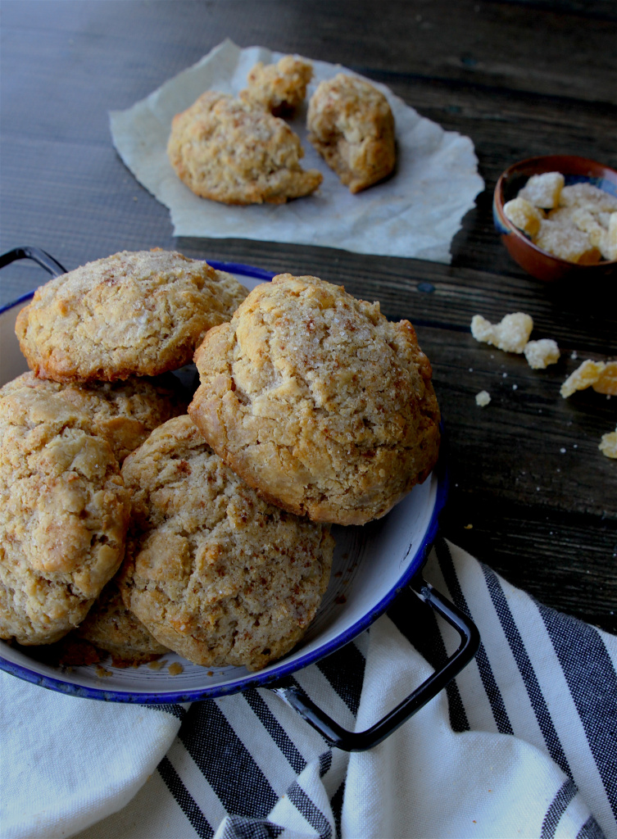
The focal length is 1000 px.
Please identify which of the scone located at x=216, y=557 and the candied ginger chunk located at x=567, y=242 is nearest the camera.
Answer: the scone
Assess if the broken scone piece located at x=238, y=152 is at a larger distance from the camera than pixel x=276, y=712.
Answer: yes
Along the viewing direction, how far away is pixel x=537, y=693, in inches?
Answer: roughly 13.7 in
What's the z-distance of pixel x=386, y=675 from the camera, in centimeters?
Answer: roughly 33.9 cm
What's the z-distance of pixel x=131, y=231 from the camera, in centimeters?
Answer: roughly 46.9 cm
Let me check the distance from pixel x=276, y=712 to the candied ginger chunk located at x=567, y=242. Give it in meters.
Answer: roughly 0.240 m
